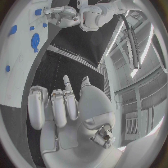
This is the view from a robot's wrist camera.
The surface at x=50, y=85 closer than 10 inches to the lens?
No.
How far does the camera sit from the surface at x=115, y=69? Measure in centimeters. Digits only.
226.6
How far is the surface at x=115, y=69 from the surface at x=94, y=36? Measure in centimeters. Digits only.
208.0
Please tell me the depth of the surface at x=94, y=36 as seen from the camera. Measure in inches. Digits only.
32.5
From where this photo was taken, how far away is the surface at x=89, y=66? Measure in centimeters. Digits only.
115.2
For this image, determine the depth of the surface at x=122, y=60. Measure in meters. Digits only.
1.959
